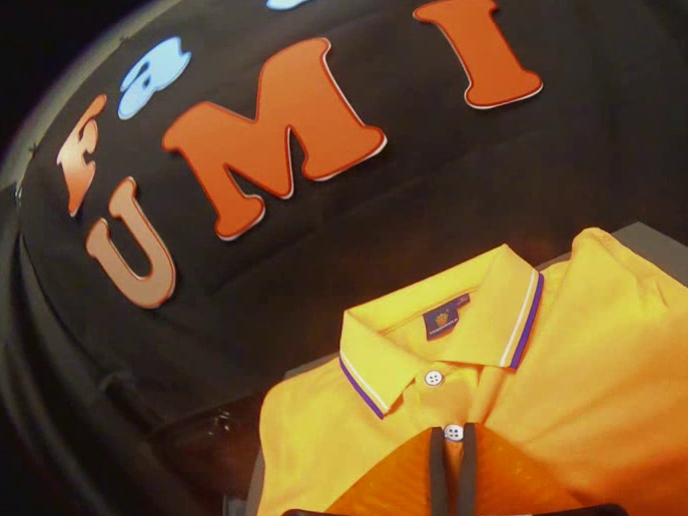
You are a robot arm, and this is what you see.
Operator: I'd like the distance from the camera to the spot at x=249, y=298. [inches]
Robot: 27.5
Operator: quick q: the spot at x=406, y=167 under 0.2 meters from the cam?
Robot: no
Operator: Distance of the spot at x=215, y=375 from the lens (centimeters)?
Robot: 81.8
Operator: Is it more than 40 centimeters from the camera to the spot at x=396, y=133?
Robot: yes
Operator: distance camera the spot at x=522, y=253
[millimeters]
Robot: 592
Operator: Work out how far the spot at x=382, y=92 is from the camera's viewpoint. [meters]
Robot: 0.530
